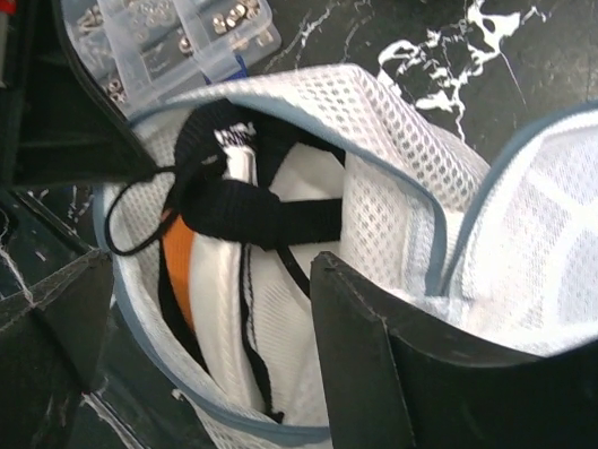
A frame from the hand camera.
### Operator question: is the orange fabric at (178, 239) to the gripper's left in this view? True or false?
True.

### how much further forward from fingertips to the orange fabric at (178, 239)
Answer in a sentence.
Along the gripper's pointing direction, the orange fabric at (178, 239) lies ahead of the fingertips by 53 millimeters.

